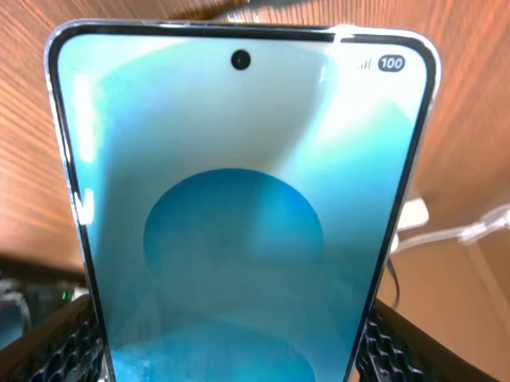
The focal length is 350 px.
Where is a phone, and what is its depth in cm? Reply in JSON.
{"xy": [240, 127], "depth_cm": 6.3}
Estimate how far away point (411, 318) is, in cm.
79.0
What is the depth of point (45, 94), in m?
0.19
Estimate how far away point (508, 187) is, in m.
0.51
